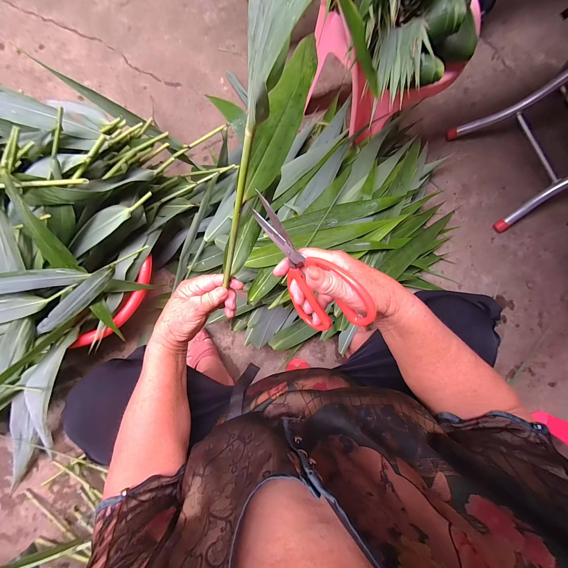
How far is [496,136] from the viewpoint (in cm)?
80.1

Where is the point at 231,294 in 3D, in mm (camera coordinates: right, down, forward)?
(-79, 16, 367)

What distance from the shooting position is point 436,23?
0.452 meters

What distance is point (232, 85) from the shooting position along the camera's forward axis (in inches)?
33.52

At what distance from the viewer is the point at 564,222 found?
84.0 cm

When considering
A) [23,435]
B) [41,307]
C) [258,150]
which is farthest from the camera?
[23,435]

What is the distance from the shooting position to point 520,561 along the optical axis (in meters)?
0.151

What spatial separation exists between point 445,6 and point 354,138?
0.285 metres

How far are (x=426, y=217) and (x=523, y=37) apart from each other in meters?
0.826

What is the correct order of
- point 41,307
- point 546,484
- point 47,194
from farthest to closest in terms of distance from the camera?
point 41,307
point 47,194
point 546,484

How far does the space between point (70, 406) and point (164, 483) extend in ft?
0.613

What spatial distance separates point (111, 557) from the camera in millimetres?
213

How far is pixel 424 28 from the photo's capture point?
1.456 feet

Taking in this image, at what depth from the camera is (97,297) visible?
0.595 metres

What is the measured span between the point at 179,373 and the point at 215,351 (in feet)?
1.303

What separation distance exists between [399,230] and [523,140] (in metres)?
0.506

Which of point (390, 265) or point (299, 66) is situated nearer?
point (299, 66)

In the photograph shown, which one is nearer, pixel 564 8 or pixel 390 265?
pixel 390 265

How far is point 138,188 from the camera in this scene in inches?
23.33

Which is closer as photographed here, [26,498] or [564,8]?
[26,498]

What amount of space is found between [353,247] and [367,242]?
50mm

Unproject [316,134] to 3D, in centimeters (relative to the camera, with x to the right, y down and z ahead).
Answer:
(10.0, -45.6, 74.6)

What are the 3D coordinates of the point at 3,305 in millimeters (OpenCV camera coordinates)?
(-645, 49, 562)
